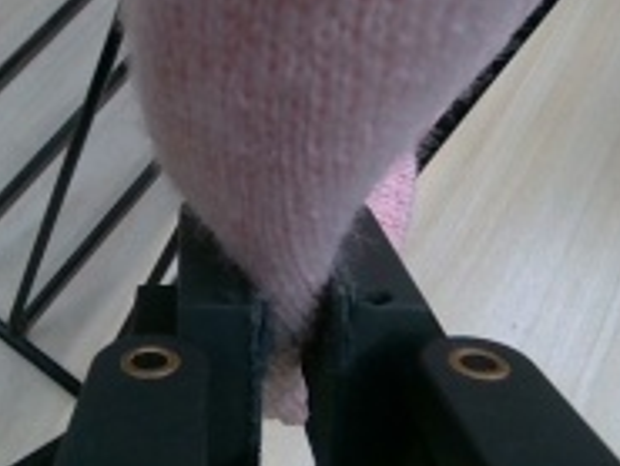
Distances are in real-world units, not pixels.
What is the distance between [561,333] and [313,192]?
21.0cm

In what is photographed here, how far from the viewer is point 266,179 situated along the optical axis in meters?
0.076

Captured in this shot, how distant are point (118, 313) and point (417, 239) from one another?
0.106m

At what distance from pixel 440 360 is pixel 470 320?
0.187 meters

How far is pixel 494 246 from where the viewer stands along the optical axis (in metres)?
0.270

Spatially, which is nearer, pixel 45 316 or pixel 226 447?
pixel 226 447

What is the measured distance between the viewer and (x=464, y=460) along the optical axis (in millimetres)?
64

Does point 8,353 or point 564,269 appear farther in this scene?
point 564,269

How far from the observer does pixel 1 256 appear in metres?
0.224

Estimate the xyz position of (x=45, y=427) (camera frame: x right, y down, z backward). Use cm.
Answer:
(-7.9, 5.8, -21.1)

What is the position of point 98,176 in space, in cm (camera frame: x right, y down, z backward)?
(-7.2, -1.9, -24.2)

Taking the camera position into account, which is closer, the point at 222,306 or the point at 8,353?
the point at 222,306

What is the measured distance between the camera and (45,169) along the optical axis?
23.9cm

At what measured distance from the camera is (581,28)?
1.029 ft

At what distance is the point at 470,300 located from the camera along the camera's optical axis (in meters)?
0.261

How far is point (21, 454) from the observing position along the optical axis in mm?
206

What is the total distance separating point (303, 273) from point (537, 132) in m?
0.227

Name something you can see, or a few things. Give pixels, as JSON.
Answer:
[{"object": "knit", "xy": [333, 15]}]
